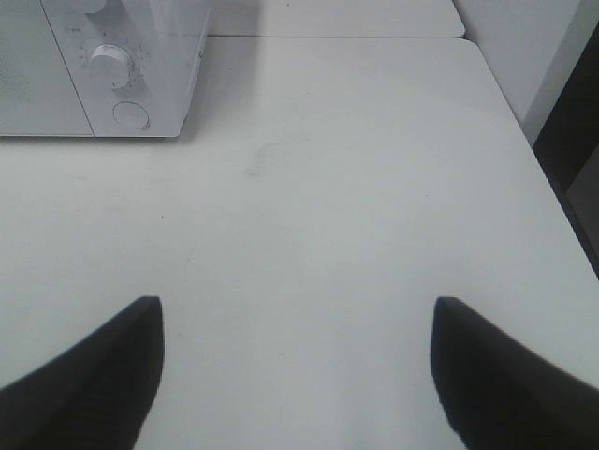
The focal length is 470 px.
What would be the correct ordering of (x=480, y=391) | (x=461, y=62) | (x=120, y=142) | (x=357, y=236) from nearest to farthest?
(x=480, y=391)
(x=357, y=236)
(x=120, y=142)
(x=461, y=62)

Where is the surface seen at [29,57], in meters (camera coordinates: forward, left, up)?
(0.444, 0.254, 0.140)

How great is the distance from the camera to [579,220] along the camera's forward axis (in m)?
1.344

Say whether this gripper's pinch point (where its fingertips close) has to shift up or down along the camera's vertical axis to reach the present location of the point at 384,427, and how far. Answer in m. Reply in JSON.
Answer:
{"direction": "down", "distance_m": 0.122}

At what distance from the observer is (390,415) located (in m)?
0.334

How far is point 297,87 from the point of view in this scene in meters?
0.608

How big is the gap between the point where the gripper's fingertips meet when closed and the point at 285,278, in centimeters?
29.2

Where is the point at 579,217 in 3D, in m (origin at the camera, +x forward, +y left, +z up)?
(1.342, -0.796, -0.032)

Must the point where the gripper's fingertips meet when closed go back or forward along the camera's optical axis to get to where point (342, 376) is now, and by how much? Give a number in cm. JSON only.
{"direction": "forward", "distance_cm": 23.2}

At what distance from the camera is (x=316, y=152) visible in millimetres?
524

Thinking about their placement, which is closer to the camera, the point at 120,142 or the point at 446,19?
the point at 120,142

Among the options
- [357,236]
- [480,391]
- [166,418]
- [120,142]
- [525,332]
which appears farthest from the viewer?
[120,142]

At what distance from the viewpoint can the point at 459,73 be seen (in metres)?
0.636

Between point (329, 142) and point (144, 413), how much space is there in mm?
451

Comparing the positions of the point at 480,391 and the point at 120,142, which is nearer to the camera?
the point at 480,391

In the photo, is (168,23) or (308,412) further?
(168,23)

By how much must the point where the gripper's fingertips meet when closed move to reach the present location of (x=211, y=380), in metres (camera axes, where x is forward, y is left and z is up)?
(0.230, 0.066, -0.098)

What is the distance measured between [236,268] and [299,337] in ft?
0.287

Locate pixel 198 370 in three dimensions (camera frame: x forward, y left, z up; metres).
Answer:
(0.355, 0.076, -0.124)

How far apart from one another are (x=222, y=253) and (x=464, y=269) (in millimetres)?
219

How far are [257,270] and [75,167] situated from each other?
0.790 ft

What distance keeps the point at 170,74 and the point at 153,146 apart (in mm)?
94

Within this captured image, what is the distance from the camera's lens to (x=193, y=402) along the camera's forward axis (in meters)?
0.340

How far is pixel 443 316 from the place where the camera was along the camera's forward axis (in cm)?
11.4

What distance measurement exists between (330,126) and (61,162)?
0.302 meters

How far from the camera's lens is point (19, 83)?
46.4 centimetres

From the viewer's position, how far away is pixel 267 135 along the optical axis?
0.543m
